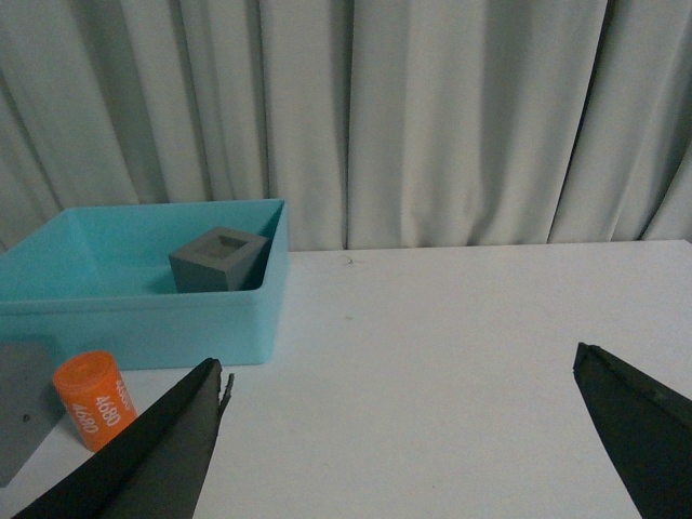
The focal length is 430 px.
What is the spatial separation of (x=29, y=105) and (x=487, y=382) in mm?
655

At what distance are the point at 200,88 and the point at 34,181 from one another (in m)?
0.30

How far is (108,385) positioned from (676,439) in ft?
1.28

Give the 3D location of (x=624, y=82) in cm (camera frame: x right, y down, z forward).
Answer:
(35.1, -23.1, 53.9)

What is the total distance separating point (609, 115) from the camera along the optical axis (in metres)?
0.56

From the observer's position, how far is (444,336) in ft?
1.68

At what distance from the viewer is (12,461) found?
361mm

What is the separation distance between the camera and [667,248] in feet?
2.21

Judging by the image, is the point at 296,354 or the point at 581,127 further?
the point at 581,127

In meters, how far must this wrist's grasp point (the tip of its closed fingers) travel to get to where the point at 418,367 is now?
0.39

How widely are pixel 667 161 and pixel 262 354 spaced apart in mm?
639

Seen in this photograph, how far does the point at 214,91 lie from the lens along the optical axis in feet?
1.81

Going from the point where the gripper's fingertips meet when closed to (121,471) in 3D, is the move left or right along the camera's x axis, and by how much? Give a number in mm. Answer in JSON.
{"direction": "left", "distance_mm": 43}

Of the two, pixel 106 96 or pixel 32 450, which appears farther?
pixel 106 96

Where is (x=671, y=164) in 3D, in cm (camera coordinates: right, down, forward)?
(48.1, -14.8, 63.2)

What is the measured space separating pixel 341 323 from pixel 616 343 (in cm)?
32.3

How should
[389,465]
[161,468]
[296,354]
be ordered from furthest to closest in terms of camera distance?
1. [296,354]
2. [389,465]
3. [161,468]

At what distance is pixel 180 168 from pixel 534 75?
48.9 cm

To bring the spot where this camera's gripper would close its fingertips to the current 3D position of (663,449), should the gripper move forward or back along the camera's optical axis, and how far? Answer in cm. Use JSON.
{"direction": "back", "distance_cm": 2.5}

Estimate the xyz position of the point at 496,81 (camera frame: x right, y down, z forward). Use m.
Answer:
(0.196, -0.240, 0.561)

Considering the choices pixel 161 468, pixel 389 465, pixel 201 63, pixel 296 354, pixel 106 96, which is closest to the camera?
pixel 161 468

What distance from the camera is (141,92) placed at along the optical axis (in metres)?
0.57

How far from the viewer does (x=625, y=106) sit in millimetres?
556

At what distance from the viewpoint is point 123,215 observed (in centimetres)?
62.1

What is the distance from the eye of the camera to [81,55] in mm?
529

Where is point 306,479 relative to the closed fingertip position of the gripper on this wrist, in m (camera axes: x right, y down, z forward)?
(-0.042, 0.158, 0.259)

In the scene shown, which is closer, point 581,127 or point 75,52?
point 75,52
